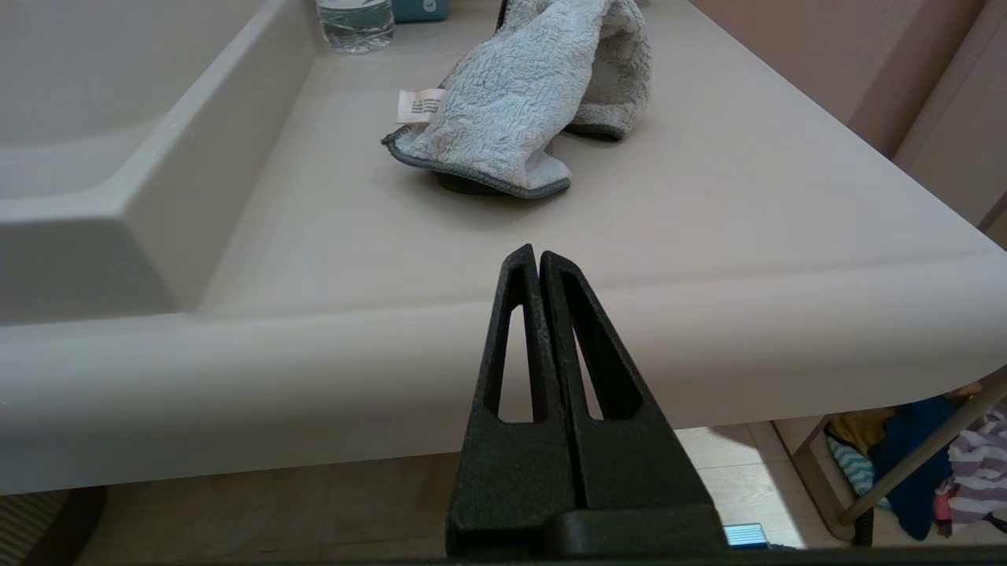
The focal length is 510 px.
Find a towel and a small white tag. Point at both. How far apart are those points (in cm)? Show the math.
Towel: pixel (554, 77), depth ≈ 25.9 cm
Small white tag: pixel (418, 101), depth ≈ 27.8 cm
Difference across the image ≈ 7.3 cm
Depth difference = 27.8 - 25.9 = 1.9 cm
Straight-line distance = sqrt(difference across the image^2 + depth difference^2) = sqrt(7.3^2 + 1.9^2) = 7.5 cm
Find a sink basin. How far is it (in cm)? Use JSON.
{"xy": [152, 85], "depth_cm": 44.0}
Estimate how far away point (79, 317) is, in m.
0.216
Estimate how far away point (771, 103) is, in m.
0.357
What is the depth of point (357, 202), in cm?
28.4
